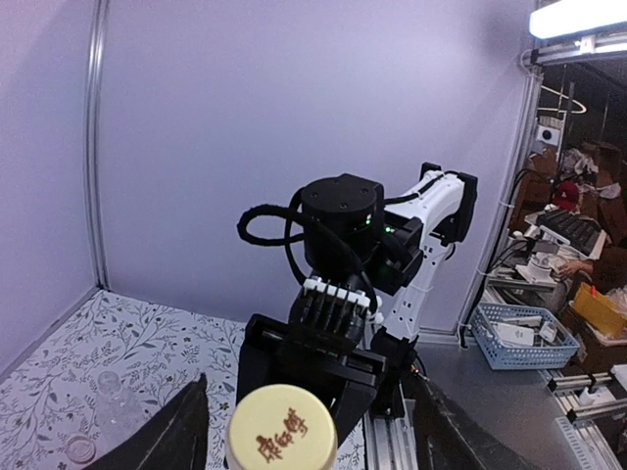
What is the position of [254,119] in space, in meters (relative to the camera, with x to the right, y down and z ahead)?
(-0.121, -0.238, 0.688)

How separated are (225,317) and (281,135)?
499 millimetres

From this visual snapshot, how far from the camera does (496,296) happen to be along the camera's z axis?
1073 millimetres

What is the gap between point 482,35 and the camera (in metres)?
0.586

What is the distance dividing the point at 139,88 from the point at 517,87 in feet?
2.887

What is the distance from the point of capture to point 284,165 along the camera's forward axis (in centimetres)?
71.8

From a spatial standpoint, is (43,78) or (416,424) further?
(43,78)

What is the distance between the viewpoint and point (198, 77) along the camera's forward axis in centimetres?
66.0

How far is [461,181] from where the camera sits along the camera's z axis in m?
0.469

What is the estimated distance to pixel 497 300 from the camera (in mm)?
1047

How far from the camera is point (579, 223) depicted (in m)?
0.663

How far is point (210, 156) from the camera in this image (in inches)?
28.35

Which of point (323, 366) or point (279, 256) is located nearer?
point (323, 366)

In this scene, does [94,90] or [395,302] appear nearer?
[395,302]

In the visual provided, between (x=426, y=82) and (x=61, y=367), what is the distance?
97.0 centimetres

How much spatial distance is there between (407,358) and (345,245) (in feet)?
1.412

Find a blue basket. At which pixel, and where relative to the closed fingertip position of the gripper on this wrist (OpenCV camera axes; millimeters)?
(517,335), offset (552, 227, 650)

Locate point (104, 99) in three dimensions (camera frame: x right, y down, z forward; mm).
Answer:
(-513, -327, 682)

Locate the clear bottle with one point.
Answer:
(106, 394)
